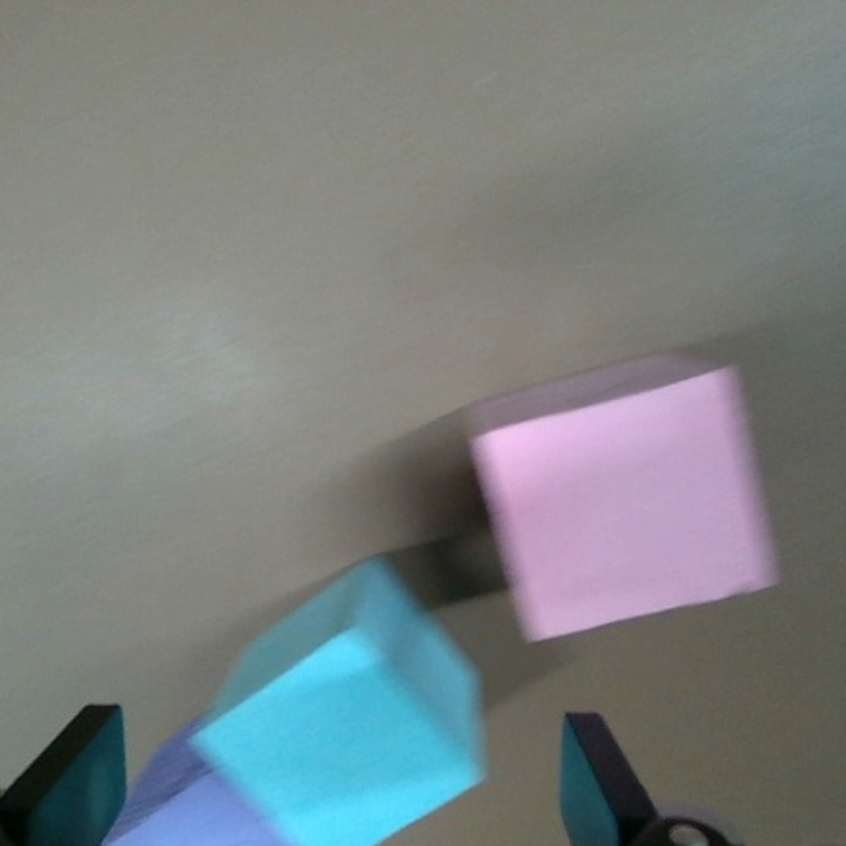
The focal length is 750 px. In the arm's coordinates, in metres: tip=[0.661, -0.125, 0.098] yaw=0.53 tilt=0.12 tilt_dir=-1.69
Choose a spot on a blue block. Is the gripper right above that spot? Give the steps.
Blue block: at (343, 725)
Going straight down, the gripper lands at: (364, 665)
Offset right in the picture ≈ -0.007 m
Offset up in the picture ≈ -0.019 m
Picture right, in the arm's axes = (cos(yaw), sin(yaw)) = (cos(0.53), sin(0.53)) = (0.863, 0.506)
Picture up, in the arm's axes = (-sin(yaw), cos(yaw)) = (-0.506, 0.863)
Move = offset right × picture right + offset up × picture up = -0.007 × (0.863, 0.506) + (-0.019) × (-0.506, 0.863) = (0.004, -0.020) m
Target = tip + move = (0.661, -0.125) + (0.004, -0.020) = (0.665, -0.145) m
Length of the move = √(0.004² + (-0.020)²) = 0.02040 m
Lined up (within 0.02 m)? 0.02040 ≥ 0.02, so no
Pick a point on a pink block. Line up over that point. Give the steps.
Pink block: at (618, 472)
Going straight down, the gripper lands at: (364, 665)
Offset right in the picture ≈ 0.066 m
Offset up in the picture ≈ 0.054 m
Picture right, in the arm's axes = (cos(yaw), sin(yaw)) = (cos(0.53), sin(0.53)) = (0.863, 0.506)
Picture up, in the arm's axes = (-sin(yaw), cos(yaw)) = (-0.506, 0.863)
Move = offset right × picture right + offset up × picture up = 0.066 × (0.863, 0.506) + 0.054 × (-0.506, 0.863) = (0.030, 0.080) m
Target = tip + move = (0.661, -0.125) + (0.030, 0.080) = (0.691, -0.045) m
Length of the move = √(0.030² + 0.080²) = 0.085 m
Lined up before the move (within 0.02 m)? 0.085 ≥ 0.02, so no
